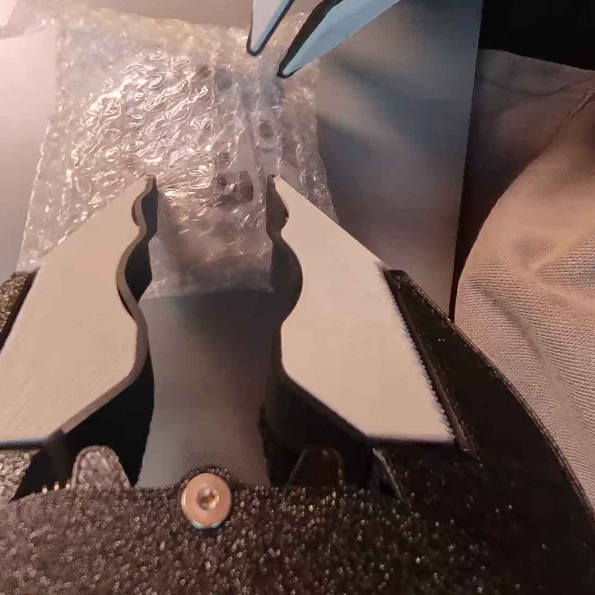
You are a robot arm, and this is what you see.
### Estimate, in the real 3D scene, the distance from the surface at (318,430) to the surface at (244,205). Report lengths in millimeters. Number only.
91

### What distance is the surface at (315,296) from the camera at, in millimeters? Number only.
92

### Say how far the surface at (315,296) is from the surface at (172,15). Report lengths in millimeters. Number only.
195

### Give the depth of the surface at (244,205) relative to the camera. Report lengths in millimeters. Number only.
146

